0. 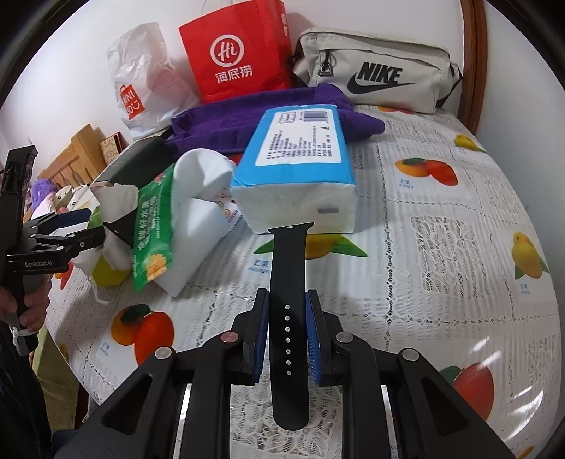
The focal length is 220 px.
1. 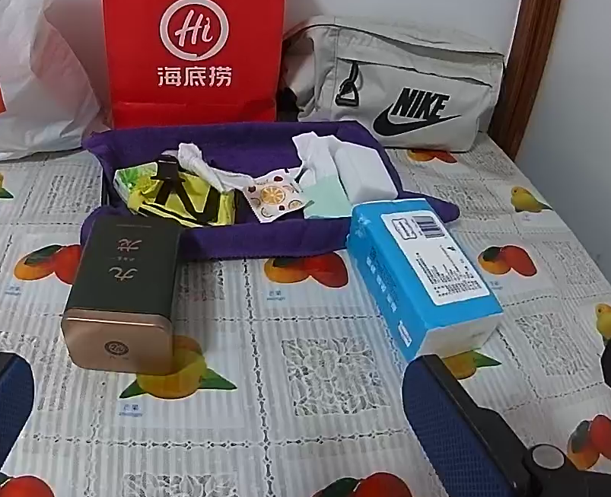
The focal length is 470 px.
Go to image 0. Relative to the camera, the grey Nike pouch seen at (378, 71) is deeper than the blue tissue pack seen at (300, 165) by 16 centimetres.
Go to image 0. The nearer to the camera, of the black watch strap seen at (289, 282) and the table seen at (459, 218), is the black watch strap.
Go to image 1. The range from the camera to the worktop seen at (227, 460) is 30 centimetres.
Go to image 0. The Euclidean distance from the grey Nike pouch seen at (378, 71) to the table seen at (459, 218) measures 34 centimetres.
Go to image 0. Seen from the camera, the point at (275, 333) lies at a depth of 10 centimetres.
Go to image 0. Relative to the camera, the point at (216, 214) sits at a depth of 17 centimetres.
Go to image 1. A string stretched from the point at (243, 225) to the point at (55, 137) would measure 29 centimetres.
